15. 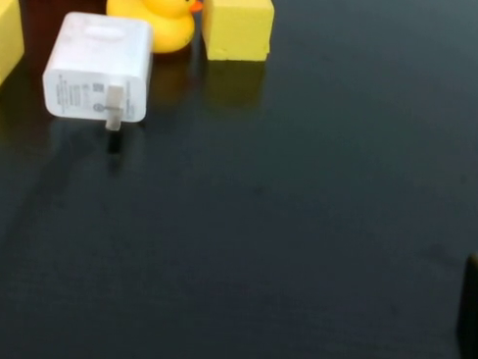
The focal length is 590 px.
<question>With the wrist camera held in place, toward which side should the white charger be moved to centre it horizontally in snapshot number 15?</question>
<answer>right</answer>
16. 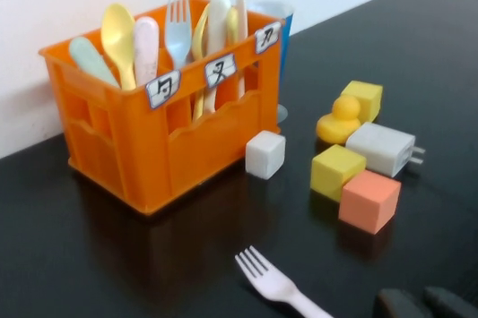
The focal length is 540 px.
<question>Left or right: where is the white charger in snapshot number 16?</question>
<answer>right</answer>
